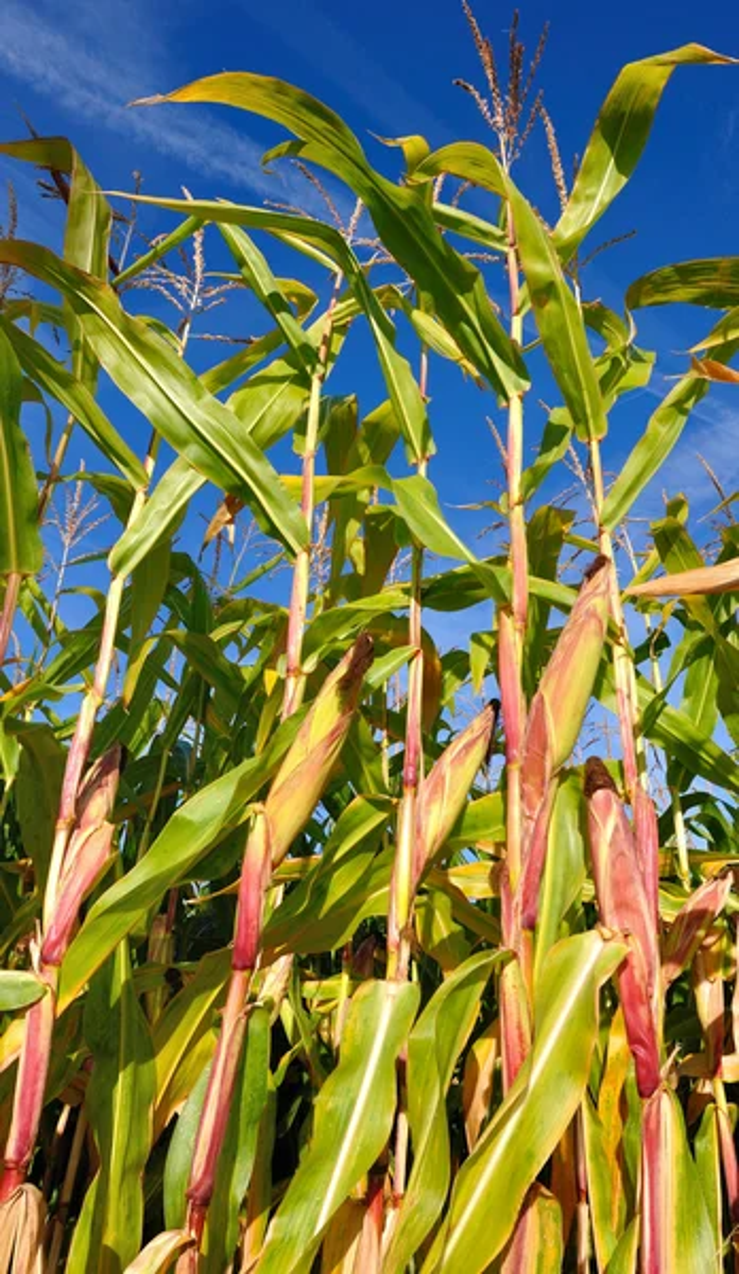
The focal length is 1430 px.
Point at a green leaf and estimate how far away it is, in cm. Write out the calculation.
Location: (385, 213)
Endpoints: (241, 73), (525, 383)
Span in the image = sqrt((525 - 241)**2 + (383 - 73)**2) = 420 px
Actual span ~ 37.5 cm
Distance = focal length * actual span / span in the image = 1430 * 37.5 / 420 = 127.7 cm
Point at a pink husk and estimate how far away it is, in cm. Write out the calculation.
Location: (625, 916)
Endpoints: (595, 759), (650, 1094)
Span in the image = sqrt((650 - 595)**2 + (1094 - 759)**2) = 339 px
Actual span ~ 26.3 cm
Distance = focal length * actual span / span in the image = 1430 * 26.3 / 339 = 110.9 cm
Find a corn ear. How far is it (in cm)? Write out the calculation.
Location: (559, 727)
Endpoints: (521, 922), (597, 557)
Span in the image = sqrt((597 - 521)**2 + (922 - 557)**2) = 373 px
Actual span ~ 30.4 cm
Distance = focal length * actual span / span in the image = 1430 * 30.4 / 373 = 116.5 cm
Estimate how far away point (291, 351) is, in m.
1.524
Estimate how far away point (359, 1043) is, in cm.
114.9
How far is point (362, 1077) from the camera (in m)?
1.135
